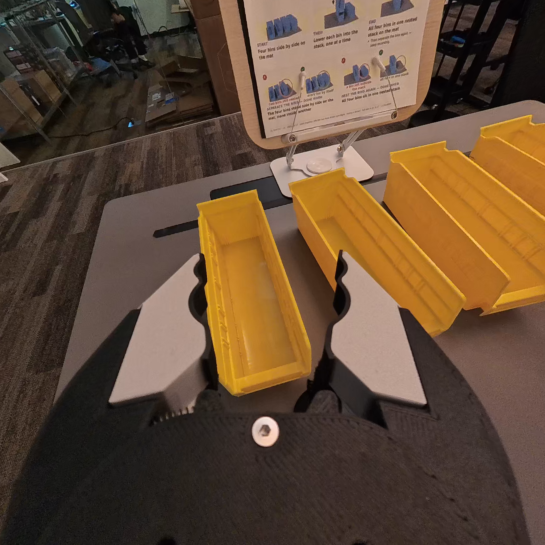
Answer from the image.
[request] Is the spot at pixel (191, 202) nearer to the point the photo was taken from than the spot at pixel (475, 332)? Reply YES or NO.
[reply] NO.
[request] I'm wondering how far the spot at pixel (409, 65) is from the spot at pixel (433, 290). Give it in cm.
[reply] Approximately 38.9 centimetres.
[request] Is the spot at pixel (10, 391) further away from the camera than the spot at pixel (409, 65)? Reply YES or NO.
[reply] YES.
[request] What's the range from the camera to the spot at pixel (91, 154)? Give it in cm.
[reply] Approximately 234.0 centimetres.
